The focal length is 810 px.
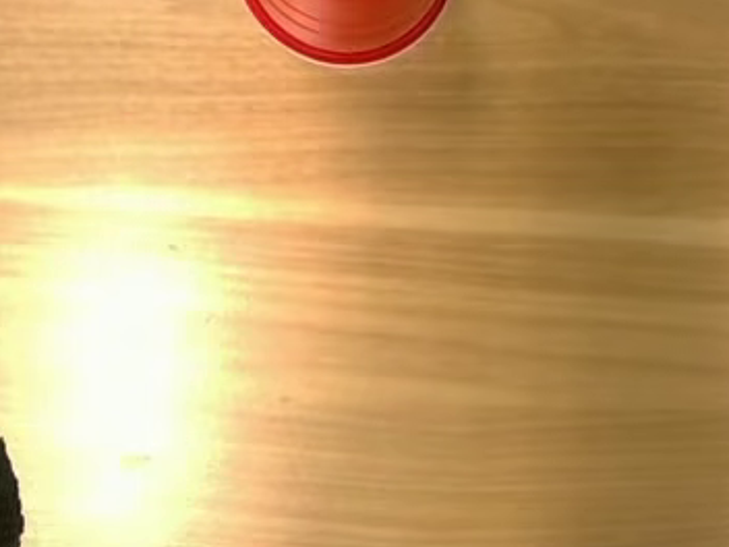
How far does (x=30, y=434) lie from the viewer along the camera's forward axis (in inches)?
13.97

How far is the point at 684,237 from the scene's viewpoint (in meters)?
0.36

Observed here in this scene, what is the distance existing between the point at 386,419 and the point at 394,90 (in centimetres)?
14.4

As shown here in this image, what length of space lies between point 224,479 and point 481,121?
192 mm

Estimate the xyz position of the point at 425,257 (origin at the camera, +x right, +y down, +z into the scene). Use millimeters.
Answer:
(27, -7, 356)

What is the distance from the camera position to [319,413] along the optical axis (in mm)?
361

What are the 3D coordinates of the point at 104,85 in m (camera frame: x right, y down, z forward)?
(-0.109, -0.079, 0.339)

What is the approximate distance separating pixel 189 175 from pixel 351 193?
6.9cm

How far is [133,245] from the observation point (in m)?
0.35

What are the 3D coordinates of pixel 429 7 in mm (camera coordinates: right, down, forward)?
(27, -110, 327)

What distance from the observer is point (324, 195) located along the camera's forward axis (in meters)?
0.35

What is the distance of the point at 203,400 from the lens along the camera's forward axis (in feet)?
1.17

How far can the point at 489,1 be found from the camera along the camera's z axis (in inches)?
13.54

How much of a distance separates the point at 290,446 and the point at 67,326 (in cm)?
10.9

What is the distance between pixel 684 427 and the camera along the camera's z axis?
1.218 ft

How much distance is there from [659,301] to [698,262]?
0.03m

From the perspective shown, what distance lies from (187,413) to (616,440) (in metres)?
0.19

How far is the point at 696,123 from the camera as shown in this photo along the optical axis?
1.166ft

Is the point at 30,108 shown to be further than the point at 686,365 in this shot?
No

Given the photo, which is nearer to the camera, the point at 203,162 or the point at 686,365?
the point at 203,162
